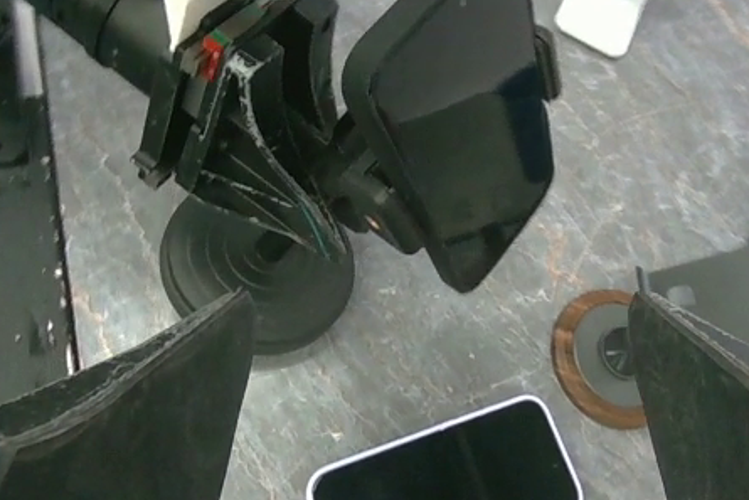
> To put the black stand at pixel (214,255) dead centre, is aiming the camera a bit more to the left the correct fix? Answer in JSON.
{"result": "yes"}
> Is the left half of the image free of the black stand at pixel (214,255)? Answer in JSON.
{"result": "no"}
